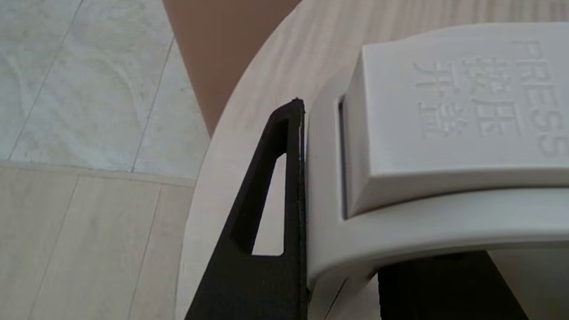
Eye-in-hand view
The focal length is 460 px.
> Who's farther from the camera here, point 177,50 or point 349,215?
I'd go with point 177,50.
> Is point 74,288 nearer the camera than point 144,71, or is it the reverse?
point 74,288
> distance from point 349,215 to point 55,189? A rough figure will do.
1147 millimetres or so.
